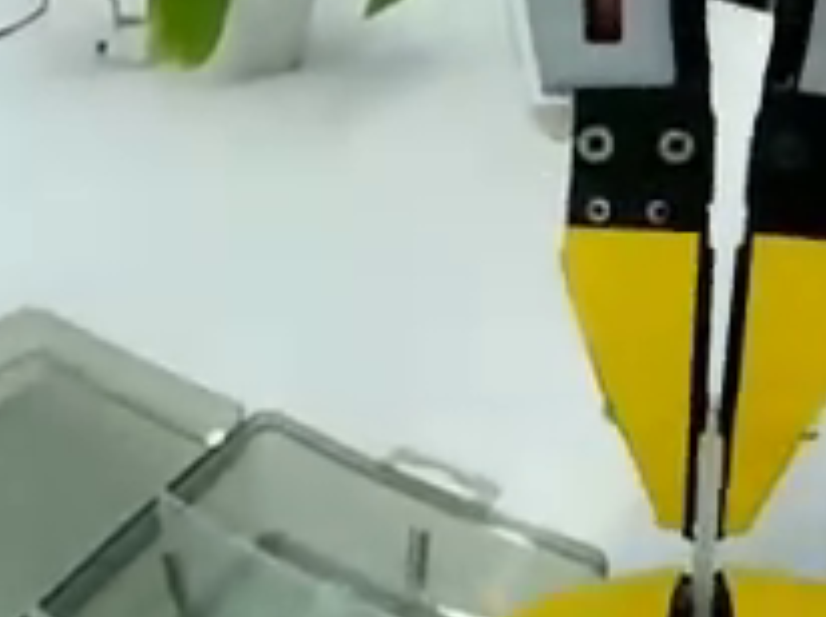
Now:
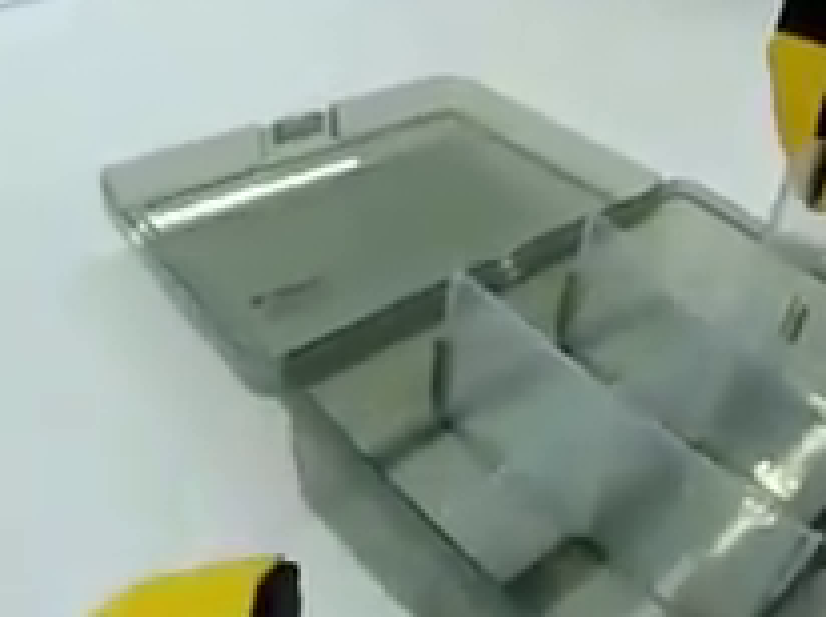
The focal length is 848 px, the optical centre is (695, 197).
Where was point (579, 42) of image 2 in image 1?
[178, 208]
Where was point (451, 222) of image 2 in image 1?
[54, 497]
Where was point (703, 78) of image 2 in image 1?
[312, 225]
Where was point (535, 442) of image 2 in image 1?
out of view
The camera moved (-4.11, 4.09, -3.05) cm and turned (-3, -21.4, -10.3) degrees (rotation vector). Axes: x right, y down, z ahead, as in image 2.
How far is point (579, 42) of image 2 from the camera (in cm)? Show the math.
In image 1: (178, 208)
Lens distortion: too large to triangulate
Depth ≈ 49.9 cm
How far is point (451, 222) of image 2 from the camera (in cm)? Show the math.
In image 1: (54, 497)
Lens distortion: too large to triangulate
Depth ≈ 26.6 cm
